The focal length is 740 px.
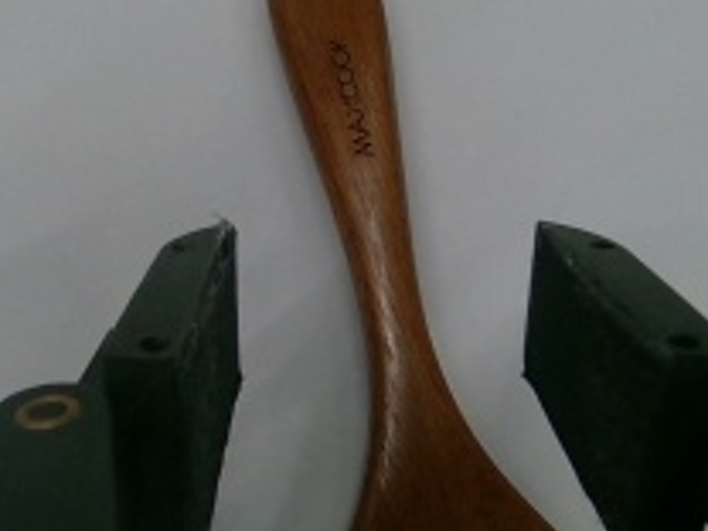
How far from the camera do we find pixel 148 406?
7.2cm

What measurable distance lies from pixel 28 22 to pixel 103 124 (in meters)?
0.03

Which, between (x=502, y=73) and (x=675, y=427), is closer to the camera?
(x=675, y=427)

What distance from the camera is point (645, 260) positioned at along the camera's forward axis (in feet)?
0.50

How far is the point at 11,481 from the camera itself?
0.195ft

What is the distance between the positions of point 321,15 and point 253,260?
0.05 metres

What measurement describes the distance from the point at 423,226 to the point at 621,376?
0.249 ft

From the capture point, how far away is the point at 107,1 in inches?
6.28

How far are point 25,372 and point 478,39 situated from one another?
117 millimetres

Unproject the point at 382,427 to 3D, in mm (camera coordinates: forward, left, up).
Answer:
(132, -5, -28)

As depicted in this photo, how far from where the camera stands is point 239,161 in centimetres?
15.3

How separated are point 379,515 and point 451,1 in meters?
0.11

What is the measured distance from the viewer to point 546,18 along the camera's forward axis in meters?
0.17

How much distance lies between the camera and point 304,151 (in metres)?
0.15

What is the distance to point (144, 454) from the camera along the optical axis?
2.89 inches

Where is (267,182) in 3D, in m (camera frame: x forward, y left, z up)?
(0.152, 0.018, 0.017)

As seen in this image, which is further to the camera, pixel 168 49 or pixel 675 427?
pixel 168 49

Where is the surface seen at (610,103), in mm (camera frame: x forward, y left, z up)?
(161, -55, 35)

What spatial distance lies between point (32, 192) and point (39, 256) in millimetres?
14

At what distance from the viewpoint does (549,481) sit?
141mm
